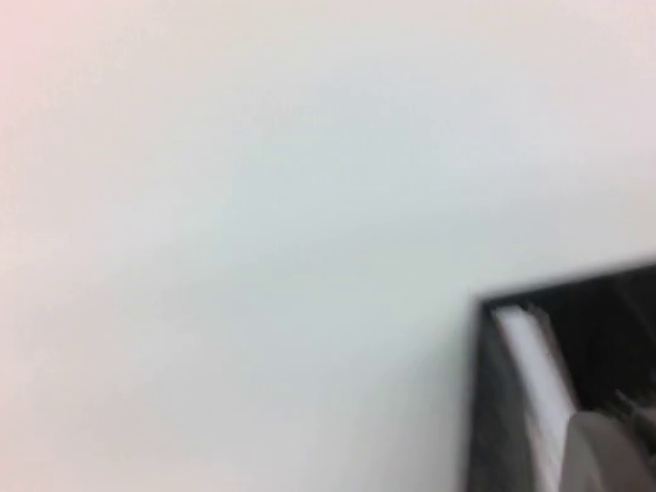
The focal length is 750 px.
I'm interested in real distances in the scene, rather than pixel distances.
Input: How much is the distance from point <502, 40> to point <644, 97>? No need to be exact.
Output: Best guess: 95 millimeters.
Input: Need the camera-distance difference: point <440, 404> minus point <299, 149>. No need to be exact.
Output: That's about 138 millimeters.
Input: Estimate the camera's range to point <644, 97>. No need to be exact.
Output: The depth is 407 millimeters.
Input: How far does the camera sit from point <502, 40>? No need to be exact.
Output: Around 367 millimeters.
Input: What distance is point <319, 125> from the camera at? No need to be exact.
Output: Depth: 367 millimeters.
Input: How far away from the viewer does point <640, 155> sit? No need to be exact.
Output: Maybe 431 millimeters.
